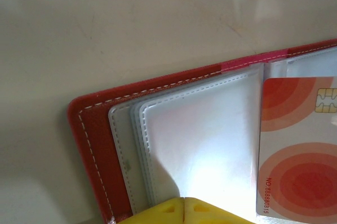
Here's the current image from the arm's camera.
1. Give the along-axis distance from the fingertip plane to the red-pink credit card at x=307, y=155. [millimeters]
Roughly 19 mm ahead of the tips.
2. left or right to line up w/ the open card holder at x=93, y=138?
From what I can see, left.
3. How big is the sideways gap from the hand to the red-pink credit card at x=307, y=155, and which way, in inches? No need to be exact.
Maybe 2 in to the right.
